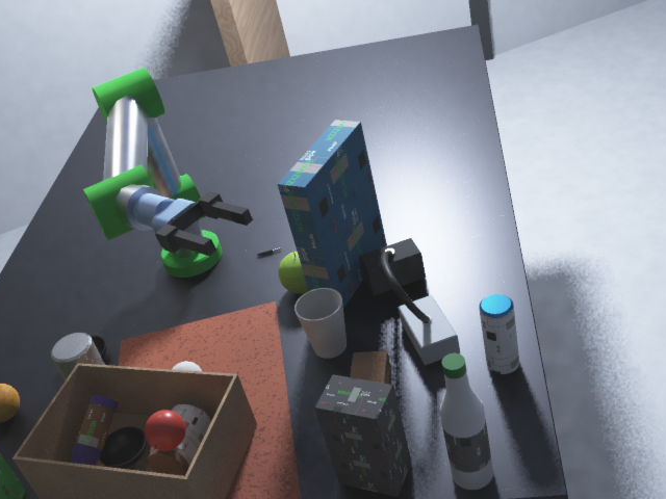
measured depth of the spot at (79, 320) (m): 1.71
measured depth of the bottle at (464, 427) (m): 1.11
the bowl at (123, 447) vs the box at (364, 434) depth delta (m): 0.25
